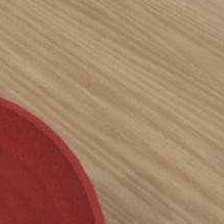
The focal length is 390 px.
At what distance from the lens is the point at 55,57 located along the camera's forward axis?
0.205 m

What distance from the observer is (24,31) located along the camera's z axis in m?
0.212

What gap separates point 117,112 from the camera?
19.3cm

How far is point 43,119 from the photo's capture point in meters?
0.183

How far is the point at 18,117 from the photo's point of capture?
0.138 m
